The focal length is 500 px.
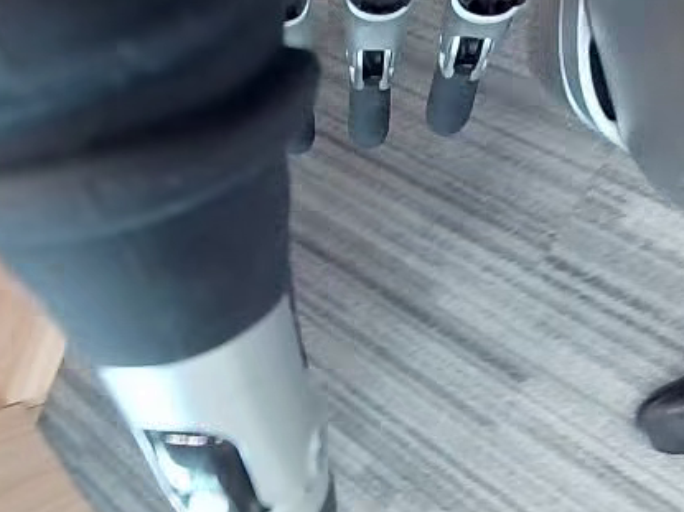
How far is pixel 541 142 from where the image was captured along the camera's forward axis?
0.564 metres

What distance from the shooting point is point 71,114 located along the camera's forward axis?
1.49 inches

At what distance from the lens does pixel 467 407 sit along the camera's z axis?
0.608 metres

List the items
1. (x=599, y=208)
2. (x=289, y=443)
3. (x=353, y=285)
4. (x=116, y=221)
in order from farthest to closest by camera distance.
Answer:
(x=353, y=285) → (x=599, y=208) → (x=289, y=443) → (x=116, y=221)

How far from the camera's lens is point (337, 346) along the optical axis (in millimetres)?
667

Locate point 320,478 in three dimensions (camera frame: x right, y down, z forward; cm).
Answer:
(-0.3, 3.0, 6.8)

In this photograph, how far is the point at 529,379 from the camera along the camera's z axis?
583 millimetres

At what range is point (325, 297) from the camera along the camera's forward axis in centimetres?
67.0

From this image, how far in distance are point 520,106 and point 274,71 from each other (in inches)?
22.80

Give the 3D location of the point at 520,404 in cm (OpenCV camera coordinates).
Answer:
(20.2, 17.0, 58.7)

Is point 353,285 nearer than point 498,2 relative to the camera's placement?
No

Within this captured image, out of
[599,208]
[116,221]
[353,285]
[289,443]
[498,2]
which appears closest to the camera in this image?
[116,221]

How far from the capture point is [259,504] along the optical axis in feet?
0.196

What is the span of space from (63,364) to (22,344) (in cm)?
8.1

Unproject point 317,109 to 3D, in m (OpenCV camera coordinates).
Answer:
(-0.034, -0.195, 0.664)

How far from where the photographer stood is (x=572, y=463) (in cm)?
57.0

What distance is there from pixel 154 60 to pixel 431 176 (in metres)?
0.589

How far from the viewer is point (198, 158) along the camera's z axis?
0.042m

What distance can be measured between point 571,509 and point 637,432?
11.4 cm

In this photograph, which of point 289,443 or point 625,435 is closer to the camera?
point 289,443

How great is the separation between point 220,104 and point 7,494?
890mm

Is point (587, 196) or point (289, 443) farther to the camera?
point (587, 196)

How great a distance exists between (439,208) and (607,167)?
177mm
